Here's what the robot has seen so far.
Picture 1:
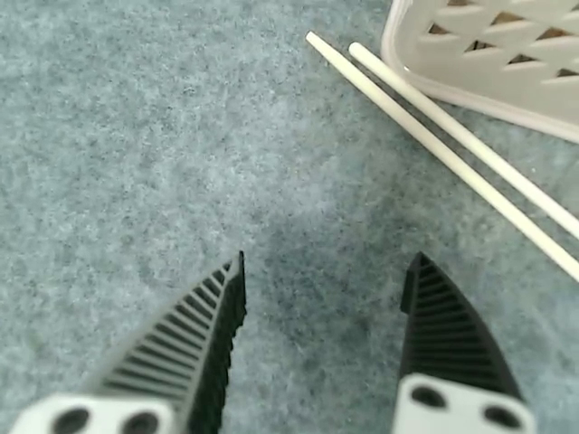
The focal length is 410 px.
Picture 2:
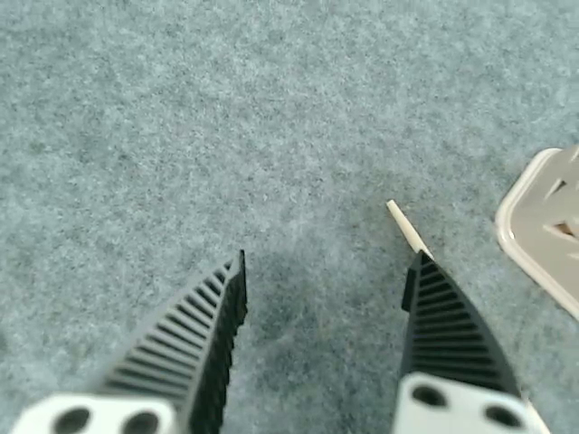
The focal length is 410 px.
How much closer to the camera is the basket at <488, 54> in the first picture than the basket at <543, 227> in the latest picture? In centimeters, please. 3.9 centimeters
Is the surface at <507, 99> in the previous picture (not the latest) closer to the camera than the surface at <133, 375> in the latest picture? no
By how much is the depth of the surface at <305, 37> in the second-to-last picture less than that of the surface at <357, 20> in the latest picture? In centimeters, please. 4.1 centimeters
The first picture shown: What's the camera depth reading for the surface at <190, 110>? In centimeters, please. about 16.6 centimeters
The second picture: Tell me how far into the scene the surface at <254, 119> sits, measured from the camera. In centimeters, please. about 18.8 centimeters
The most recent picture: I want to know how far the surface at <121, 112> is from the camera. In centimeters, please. about 17.5 centimeters
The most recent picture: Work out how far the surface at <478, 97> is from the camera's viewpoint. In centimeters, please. about 22.1 centimeters
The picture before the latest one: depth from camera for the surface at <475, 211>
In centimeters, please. about 16.6 centimeters
